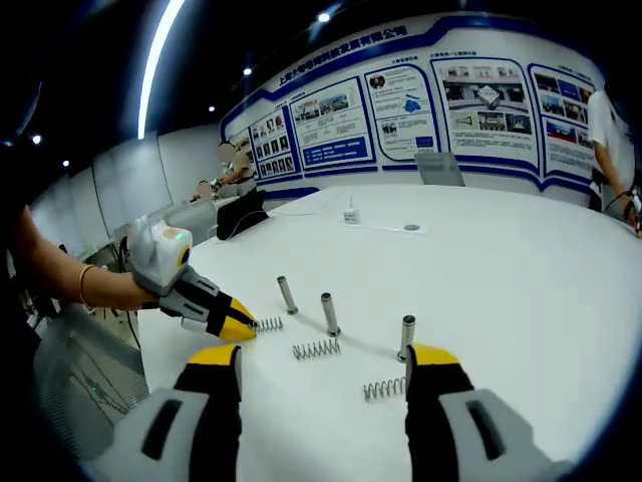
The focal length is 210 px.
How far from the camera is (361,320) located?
253 mm

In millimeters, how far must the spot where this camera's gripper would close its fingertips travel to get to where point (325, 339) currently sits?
120

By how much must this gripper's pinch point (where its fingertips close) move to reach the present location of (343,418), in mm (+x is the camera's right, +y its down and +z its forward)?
(12, 87, 15)

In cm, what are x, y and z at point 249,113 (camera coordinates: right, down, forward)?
(-139.3, -247.9, 314.0)

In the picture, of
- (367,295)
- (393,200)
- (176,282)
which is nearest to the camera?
(176,282)

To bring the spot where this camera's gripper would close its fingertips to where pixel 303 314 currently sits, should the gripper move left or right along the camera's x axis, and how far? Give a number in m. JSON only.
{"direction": "left", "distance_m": 0.034}

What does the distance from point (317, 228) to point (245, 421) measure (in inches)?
20.59

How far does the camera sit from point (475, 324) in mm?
193

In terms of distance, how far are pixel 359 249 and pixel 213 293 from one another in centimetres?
29.4

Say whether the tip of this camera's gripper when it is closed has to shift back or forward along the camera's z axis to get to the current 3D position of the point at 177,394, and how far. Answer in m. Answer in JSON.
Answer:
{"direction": "back", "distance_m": 0.076}

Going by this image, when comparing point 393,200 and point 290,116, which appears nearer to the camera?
point 393,200

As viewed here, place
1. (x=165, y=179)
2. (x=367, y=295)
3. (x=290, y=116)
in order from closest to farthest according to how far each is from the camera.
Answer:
1. (x=367, y=295)
2. (x=290, y=116)
3. (x=165, y=179)

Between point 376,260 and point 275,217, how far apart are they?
1.858 feet

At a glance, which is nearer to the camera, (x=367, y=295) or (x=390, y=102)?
(x=367, y=295)

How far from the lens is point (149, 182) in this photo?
10.212ft

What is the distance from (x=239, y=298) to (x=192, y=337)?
0.374 ft

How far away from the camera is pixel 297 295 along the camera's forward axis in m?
0.33

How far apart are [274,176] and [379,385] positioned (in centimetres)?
373.0

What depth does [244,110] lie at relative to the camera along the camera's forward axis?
10.476 ft

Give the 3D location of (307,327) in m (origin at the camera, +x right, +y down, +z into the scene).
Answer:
(-0.022, 0.103, 0.259)

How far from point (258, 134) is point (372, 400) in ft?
13.04

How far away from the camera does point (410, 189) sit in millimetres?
892

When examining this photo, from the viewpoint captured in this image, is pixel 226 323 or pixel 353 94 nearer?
pixel 226 323

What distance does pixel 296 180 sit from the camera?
320.3 cm

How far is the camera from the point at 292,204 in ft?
3.32

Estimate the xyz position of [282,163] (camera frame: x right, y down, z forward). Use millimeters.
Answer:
(-693, -1392, 3206)

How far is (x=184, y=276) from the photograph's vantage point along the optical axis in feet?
0.78
